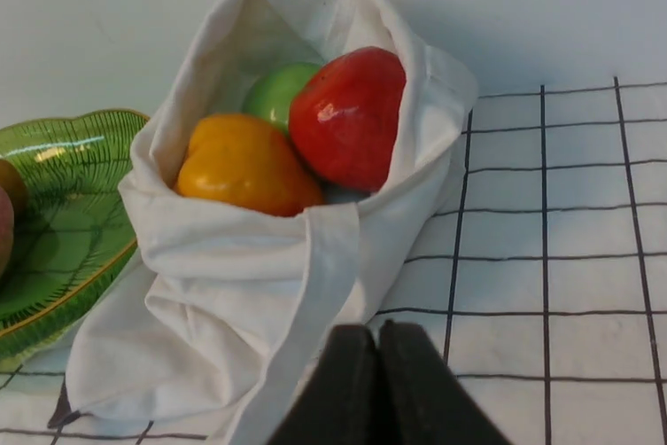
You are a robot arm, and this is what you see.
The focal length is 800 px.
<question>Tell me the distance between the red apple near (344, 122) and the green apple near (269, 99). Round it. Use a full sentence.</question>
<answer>The distance separating the red apple near (344, 122) and the green apple near (269, 99) is roughly 8 cm.</answer>
